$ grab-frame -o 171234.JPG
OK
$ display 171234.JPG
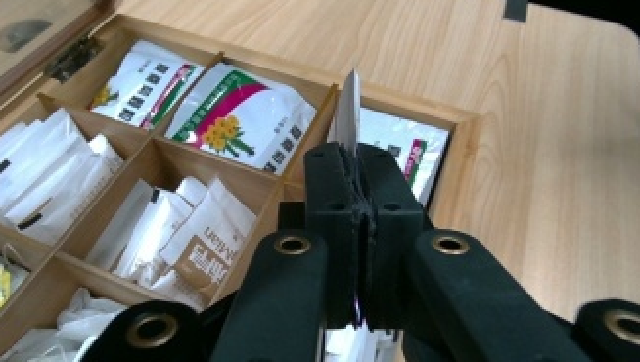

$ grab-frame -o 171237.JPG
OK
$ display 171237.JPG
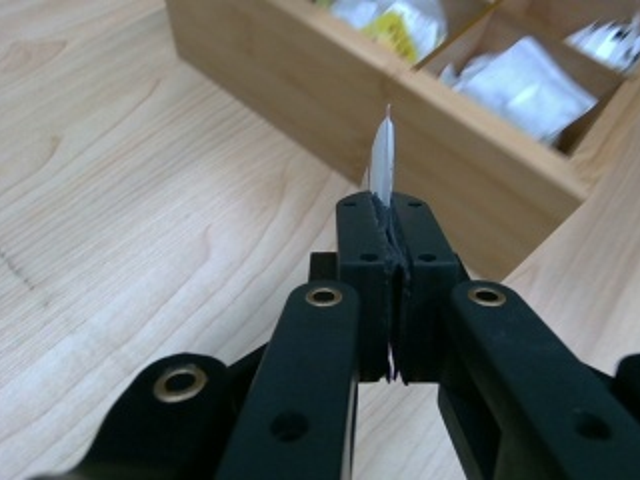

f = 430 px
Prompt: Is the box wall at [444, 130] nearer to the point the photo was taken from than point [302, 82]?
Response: yes

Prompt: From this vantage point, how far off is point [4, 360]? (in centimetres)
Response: approx. 17.3 cm

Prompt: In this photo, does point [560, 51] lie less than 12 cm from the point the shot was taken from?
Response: no

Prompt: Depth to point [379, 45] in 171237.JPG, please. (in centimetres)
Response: approx. 17.2 cm

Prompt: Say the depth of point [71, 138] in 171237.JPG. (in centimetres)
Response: approx. 22.9 cm

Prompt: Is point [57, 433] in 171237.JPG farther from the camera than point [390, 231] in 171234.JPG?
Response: yes

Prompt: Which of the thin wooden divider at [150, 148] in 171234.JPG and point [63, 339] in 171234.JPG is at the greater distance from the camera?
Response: the thin wooden divider at [150, 148] in 171234.JPG

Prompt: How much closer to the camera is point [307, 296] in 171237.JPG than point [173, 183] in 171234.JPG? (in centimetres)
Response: 14.6 cm

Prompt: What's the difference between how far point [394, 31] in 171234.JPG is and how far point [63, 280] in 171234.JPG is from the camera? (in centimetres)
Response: approx. 22.7 cm

